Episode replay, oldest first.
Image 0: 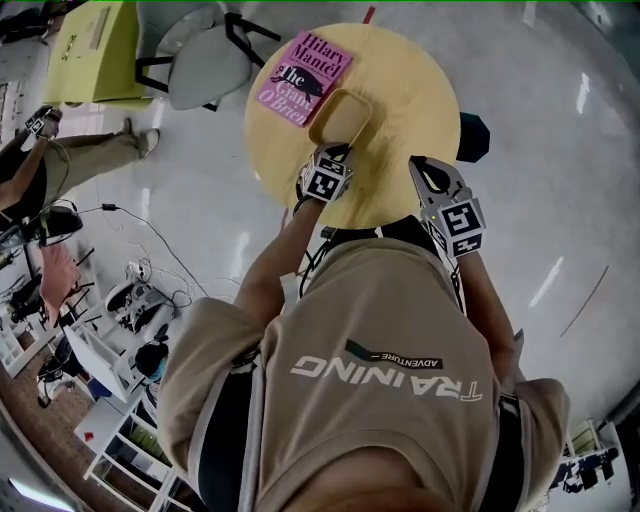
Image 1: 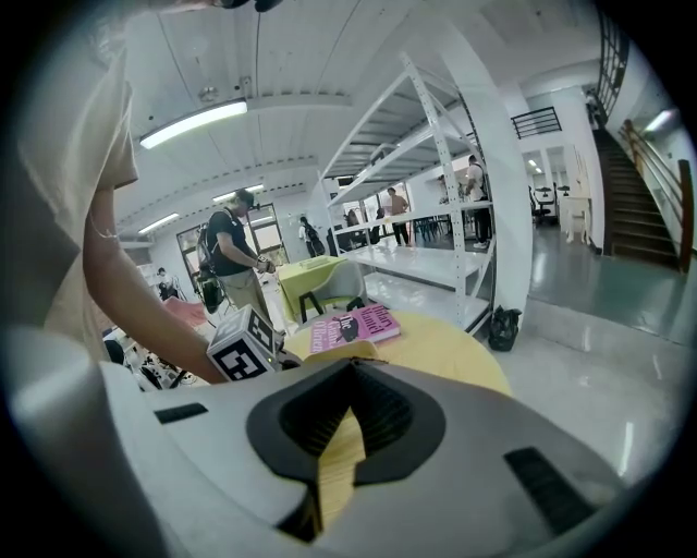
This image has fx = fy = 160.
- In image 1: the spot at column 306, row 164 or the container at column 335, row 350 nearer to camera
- The container at column 335, row 350.
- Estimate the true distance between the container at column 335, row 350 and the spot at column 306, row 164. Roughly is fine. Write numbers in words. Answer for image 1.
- Four hundred seventeen centimetres.
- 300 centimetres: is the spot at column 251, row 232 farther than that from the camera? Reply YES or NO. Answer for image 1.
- YES.
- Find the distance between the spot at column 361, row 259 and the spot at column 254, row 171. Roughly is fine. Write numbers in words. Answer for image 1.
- Three hundred nineteen centimetres.
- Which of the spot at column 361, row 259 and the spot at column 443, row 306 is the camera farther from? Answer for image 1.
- The spot at column 361, row 259.
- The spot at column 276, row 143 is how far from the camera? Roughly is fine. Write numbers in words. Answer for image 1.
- Two hundred thirty-four centimetres.
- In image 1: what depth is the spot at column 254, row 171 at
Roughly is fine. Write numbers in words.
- Two hundred ninety-four centimetres.
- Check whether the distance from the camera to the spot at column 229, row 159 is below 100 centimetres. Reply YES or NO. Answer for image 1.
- NO.
